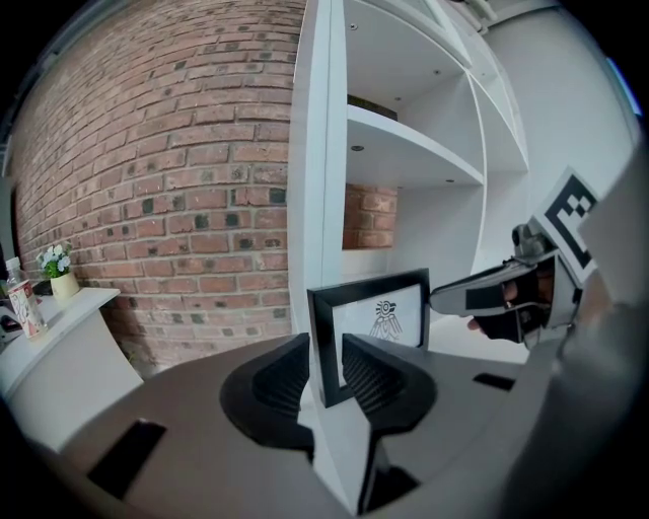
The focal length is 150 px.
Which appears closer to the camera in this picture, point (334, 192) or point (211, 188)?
point (334, 192)

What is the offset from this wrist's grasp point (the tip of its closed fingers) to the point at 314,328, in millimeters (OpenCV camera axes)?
(-16, 7, 13)

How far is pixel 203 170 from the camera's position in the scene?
0.302m

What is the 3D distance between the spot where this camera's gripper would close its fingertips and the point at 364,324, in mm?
36

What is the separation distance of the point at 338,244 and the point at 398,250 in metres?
0.335

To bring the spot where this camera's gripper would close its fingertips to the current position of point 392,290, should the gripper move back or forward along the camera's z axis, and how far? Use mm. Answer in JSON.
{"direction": "forward", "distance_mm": 35}

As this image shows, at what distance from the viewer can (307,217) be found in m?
0.112

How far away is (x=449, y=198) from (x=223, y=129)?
55.4 cm

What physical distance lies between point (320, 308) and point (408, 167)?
22.4 centimetres

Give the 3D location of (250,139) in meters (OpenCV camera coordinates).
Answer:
(-0.191, -0.309, 0.317)

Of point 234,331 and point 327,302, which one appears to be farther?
point 234,331

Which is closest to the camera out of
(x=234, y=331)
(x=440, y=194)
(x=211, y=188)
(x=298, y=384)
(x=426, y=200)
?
(x=298, y=384)

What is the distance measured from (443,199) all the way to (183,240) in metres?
0.632

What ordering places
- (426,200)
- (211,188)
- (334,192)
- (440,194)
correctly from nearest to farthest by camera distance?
(334,192) < (440,194) < (426,200) < (211,188)

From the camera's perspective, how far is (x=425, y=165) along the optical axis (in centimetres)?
16.7

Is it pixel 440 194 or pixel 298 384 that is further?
pixel 440 194

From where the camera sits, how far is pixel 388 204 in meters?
0.488

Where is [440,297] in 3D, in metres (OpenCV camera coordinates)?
(0.120, 0.041, 0.133)

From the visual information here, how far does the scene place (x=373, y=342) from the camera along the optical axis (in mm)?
85

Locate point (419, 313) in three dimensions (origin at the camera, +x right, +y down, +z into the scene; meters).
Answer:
(0.114, 0.067, 0.161)

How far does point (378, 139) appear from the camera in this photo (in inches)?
4.87

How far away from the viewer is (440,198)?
25.5 cm

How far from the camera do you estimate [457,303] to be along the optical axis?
0.114 m

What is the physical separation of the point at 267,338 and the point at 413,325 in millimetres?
489

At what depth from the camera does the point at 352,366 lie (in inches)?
3.44

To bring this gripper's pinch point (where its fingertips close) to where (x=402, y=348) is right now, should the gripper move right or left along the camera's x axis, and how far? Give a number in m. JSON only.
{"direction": "right", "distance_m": 0.034}

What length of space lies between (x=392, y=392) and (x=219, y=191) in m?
0.471
